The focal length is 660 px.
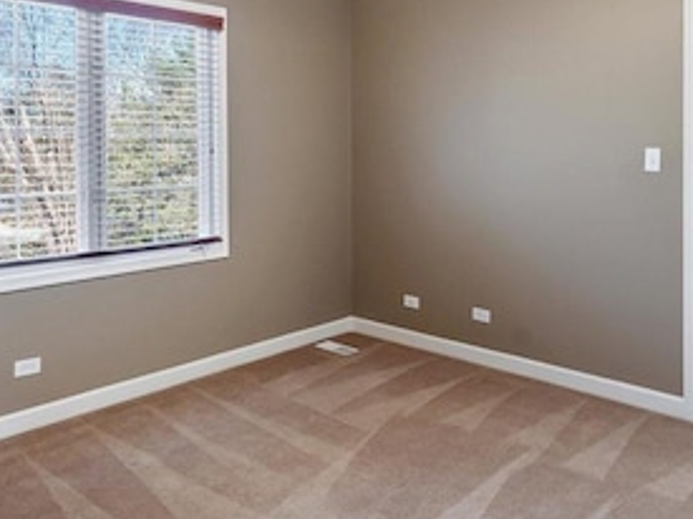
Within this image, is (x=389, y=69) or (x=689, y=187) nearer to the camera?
(x=689, y=187)

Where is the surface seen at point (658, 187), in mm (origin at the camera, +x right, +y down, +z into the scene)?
(1577, -383, 3305)

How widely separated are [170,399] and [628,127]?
9.22ft

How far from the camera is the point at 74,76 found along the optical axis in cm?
323

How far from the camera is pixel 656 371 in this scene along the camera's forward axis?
11.4 feet

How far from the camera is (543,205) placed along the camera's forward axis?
377 centimetres

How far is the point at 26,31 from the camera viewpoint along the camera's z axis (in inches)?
119

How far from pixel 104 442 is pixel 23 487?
1.40 ft

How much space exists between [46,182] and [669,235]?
10.2 ft

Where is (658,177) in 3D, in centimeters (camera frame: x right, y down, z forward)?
(158, -43, 330)

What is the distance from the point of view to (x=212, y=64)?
3.80 meters

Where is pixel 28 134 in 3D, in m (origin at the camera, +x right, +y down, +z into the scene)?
(-1.52, -0.62, 3.12)

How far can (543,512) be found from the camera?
2.62 metres

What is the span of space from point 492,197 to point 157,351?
6.99ft

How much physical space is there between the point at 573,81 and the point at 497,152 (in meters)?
0.61

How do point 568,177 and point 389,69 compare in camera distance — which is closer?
point 568,177

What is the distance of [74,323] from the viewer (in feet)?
11.2

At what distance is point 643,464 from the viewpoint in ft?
9.76

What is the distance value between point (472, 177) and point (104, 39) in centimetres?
227

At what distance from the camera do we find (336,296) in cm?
479
